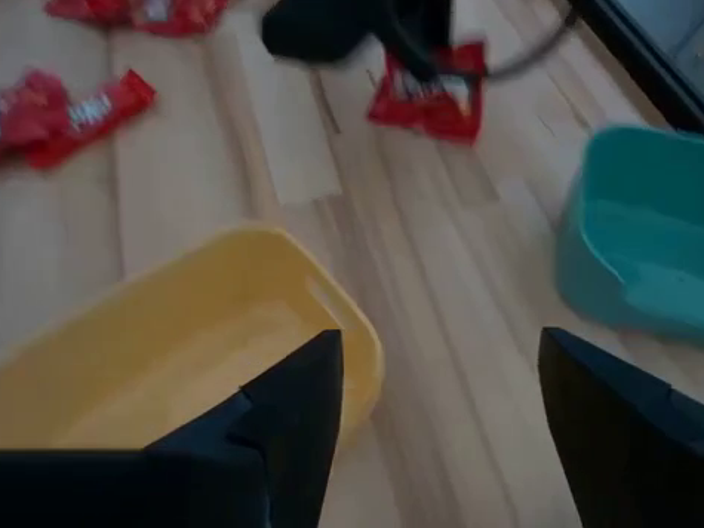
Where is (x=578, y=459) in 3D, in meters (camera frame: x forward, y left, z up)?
(0.082, -0.040, -0.034)

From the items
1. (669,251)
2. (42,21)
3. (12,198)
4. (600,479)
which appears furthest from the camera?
(42,21)

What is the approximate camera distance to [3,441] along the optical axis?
0.208 metres

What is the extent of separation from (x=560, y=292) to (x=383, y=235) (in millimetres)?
108

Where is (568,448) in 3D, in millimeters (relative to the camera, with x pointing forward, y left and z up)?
(86, -40, -34)

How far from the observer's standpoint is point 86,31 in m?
0.392

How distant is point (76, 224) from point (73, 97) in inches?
4.50

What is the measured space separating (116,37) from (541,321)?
37.7 centimetres

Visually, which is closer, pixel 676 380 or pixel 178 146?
pixel 676 380

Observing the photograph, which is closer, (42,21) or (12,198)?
(12,198)

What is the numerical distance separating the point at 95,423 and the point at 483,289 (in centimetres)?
21.0

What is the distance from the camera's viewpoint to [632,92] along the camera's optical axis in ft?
1.181

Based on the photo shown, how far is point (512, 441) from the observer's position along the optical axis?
23.0 centimetres

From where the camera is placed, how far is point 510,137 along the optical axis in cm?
33.4

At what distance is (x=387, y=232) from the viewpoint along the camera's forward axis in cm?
29.4

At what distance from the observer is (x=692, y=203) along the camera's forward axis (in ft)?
0.923

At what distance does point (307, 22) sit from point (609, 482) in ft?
0.740

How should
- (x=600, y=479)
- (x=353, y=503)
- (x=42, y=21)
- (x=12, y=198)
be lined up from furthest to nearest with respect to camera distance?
(x=42, y=21) > (x=12, y=198) > (x=353, y=503) > (x=600, y=479)

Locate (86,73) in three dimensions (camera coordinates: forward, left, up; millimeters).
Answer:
(366, 193, 139)

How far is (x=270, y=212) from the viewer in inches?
11.86

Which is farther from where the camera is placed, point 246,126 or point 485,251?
point 246,126

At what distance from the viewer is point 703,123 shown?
0.317 m

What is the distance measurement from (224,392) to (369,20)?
7.75 inches
